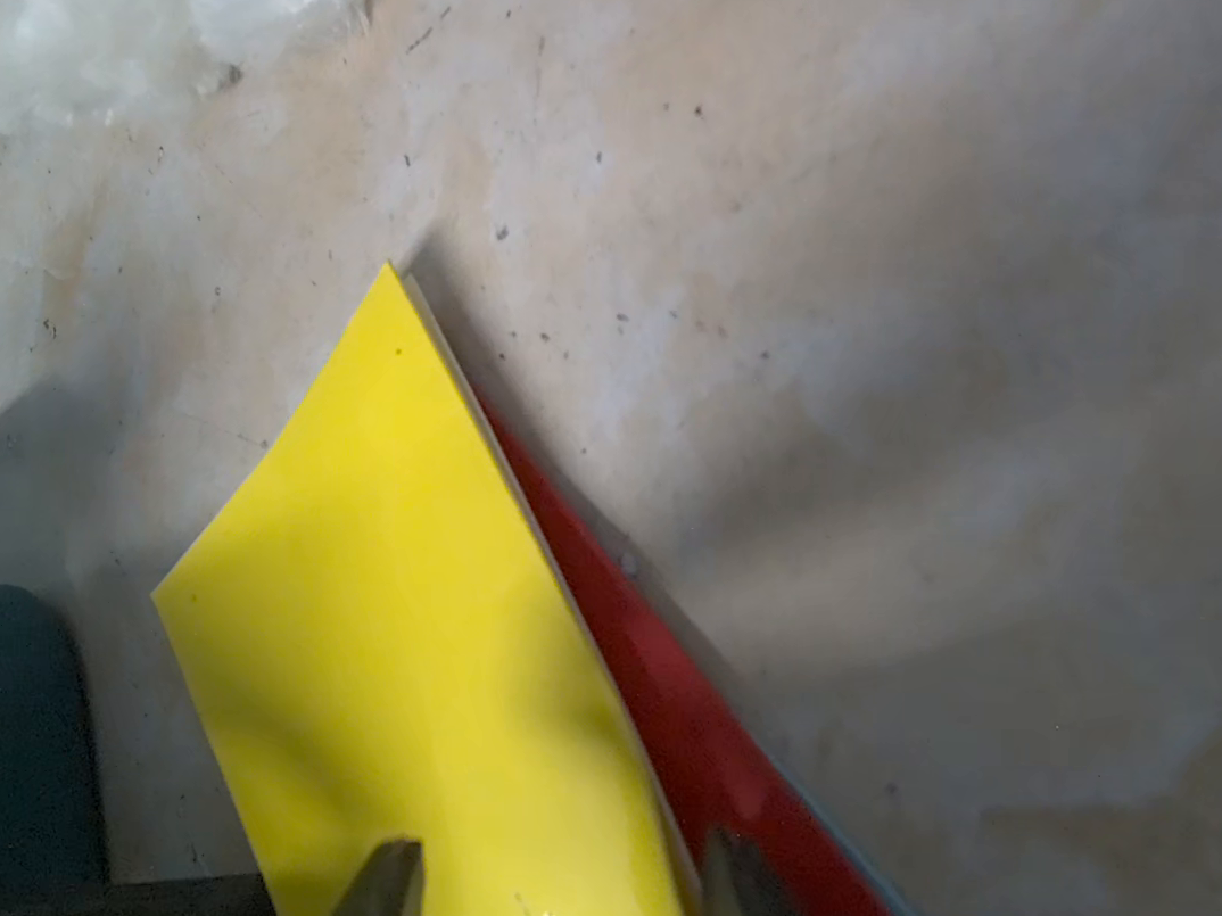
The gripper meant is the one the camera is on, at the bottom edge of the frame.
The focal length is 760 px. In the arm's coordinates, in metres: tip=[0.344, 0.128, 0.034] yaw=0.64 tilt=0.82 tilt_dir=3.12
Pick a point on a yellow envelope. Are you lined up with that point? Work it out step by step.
Yellow envelope: at (379, 638)
Where the gripper would land if lowered vertically: (624, 829)
Offset right in the picture: about -0.050 m
Offset up in the picture: about 0.018 m
Picture right, in the arm's axes = (cos(yaw), sin(yaw)) = (cos(0.64), sin(0.64)) = (0.802, 0.597)
Picture up, in the arm's axes = (-sin(yaw), cos(yaw)) = (-0.597, 0.802)
Move = offset right * picture right + offset up * picture up = -0.050 * (0.802, 0.597) + 0.018 * (-0.597, 0.802) = (-0.051, -0.015) m
New position = tip + move = (0.344, 0.128) + (-0.051, -0.015) = (0.293, 0.113) m
Length of the move = sqrt((-0.051)^2 + (-0.015)^2) = 0.053 m
Lined up (within 0.02 m)? 0.053 >= 0.02, so no
